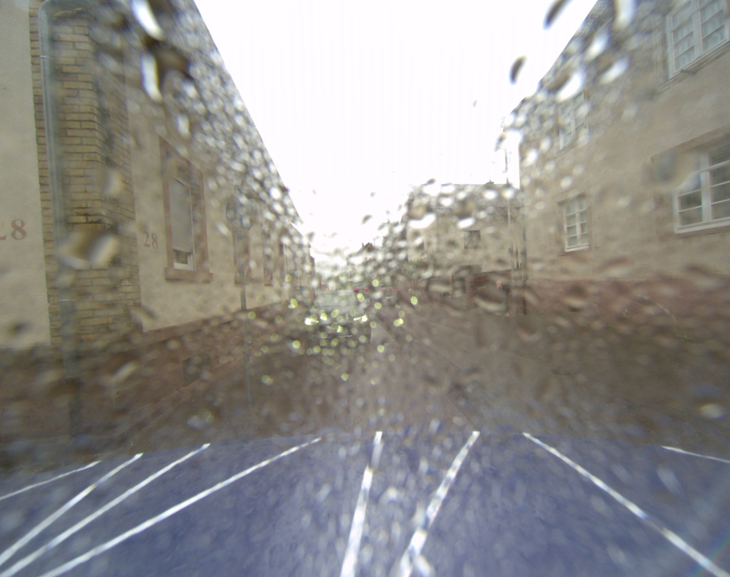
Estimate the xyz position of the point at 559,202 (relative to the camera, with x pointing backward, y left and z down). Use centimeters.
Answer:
(-811, -572, -251)

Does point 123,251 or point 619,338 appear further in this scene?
point 619,338

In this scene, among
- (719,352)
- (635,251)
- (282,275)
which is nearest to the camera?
(719,352)

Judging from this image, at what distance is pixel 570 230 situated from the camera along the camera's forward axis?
800cm

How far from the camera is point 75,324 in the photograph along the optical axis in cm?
300

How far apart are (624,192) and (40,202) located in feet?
31.2

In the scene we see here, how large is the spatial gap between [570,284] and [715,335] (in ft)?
11.0

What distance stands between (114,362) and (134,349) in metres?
0.42

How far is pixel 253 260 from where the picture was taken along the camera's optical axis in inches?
348

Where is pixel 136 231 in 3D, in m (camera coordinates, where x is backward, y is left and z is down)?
(-3.79, 2.86, -0.72)

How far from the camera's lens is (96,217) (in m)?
3.12

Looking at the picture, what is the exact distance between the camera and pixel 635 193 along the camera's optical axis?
5.85 m

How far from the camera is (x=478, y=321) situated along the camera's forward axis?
10427 millimetres

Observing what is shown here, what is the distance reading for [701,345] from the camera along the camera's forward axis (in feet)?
15.9

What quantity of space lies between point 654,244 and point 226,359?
9.14m

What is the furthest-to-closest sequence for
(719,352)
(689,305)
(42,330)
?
(689,305) > (719,352) > (42,330)

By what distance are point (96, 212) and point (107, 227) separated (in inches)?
8.3

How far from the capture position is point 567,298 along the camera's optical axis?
7.93 m

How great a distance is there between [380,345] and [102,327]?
589 cm

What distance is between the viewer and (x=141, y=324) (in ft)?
12.3

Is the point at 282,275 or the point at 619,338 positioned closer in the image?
the point at 619,338

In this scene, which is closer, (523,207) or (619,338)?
(619,338)

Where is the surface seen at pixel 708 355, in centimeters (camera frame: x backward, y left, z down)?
(-465, -594, 116)
